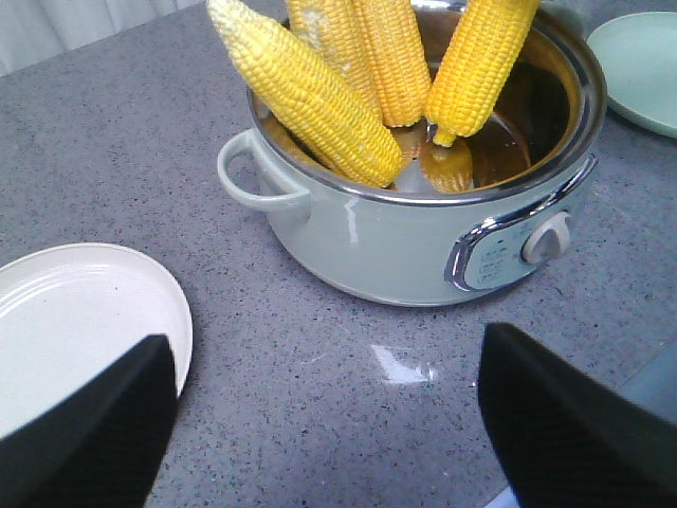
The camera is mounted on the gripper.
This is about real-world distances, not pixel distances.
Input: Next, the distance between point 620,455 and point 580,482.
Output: 1.3 centimetres
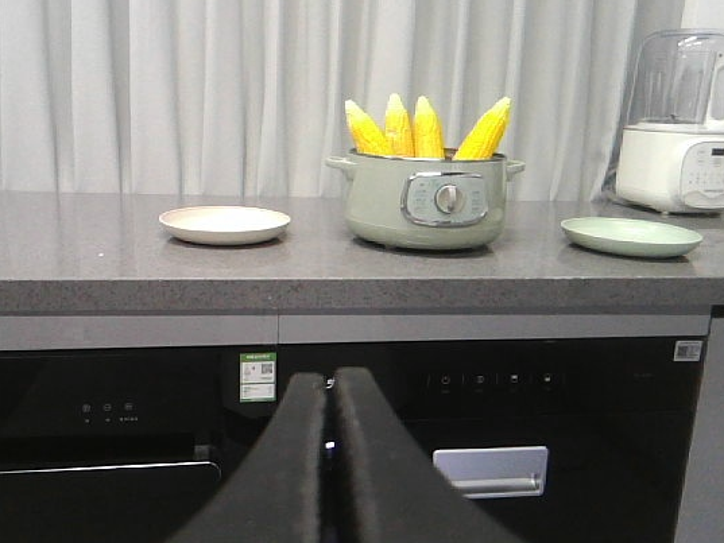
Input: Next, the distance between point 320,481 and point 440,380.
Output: 82.4 centimetres
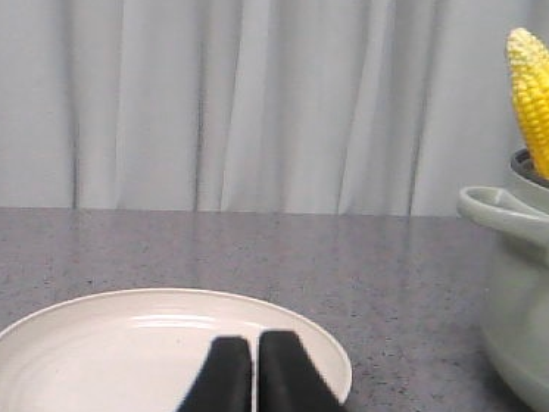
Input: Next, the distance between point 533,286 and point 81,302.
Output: 27.0 centimetres
